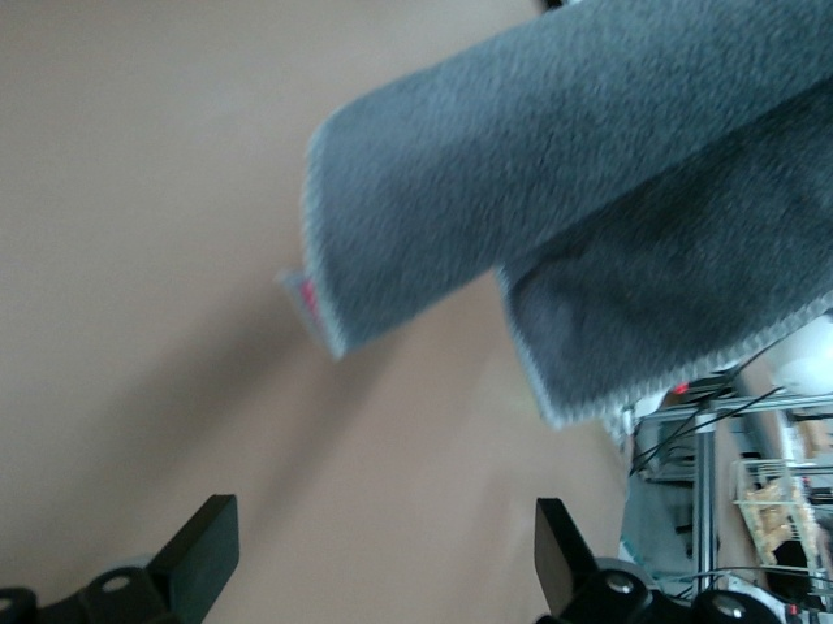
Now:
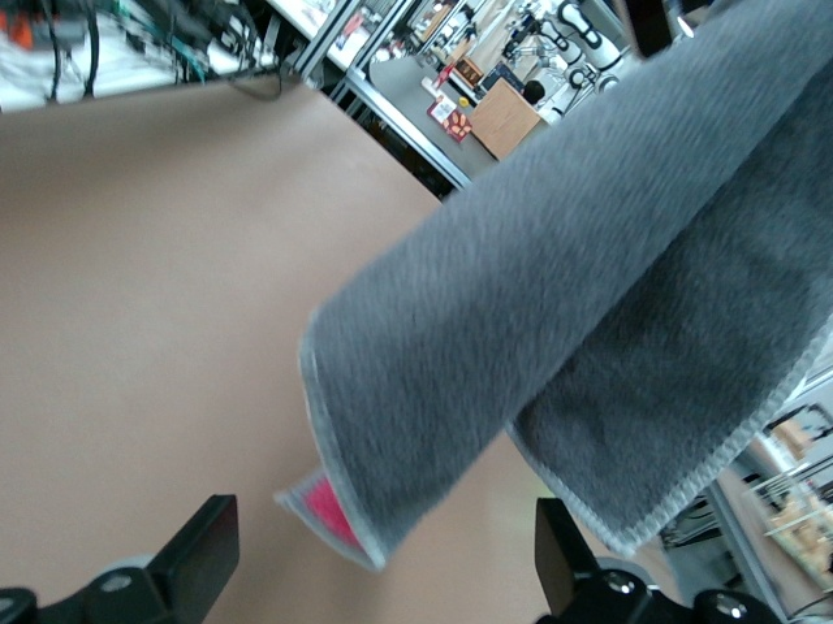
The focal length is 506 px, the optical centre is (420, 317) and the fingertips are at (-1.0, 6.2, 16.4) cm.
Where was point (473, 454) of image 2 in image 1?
[440, 285]
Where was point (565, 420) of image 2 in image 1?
[554, 300]
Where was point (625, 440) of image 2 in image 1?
[600, 334]
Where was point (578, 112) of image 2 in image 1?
out of view
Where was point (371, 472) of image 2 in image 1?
[341, 265]
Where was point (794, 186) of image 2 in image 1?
out of view
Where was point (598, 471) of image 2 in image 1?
[564, 353]
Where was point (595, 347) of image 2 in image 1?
[608, 241]
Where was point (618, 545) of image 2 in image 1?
[550, 418]
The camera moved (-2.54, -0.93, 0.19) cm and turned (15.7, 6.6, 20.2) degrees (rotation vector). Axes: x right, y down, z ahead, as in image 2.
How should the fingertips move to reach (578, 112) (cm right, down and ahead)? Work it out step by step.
Same point in image 1: out of view, so can't triangulate
Estimated depth: about 14.6 cm
Right of the camera = (x - centre x) * depth / focal length = (578 - 420) * 14.6 / 506 = 4.6 cm
Down from the camera = (y - centre y) * depth / focal length = (112 - 317) * 14.6 / 506 = -5.9 cm
Offset = (right, down, depth) - fingertips = (4.6, -5.9, 14.6) - (-1.0, 6.2, 16.4) = (5.6, -12.1, -1.8) cm
Between the fingers? no
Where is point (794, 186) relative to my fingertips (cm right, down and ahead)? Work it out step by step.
Same point in image 1: out of view, so can't triangulate
Estimated depth: about 14.7 cm
Right of the camera: about 11.0 cm
Down from the camera: about -3.9 cm
Offset = (right, down, depth) - fingertips = (11.0, -3.9, 14.7) - (-1.0, 6.2, 16.4) = (12.0, -10.1, -1.7) cm
Between the fingers? no
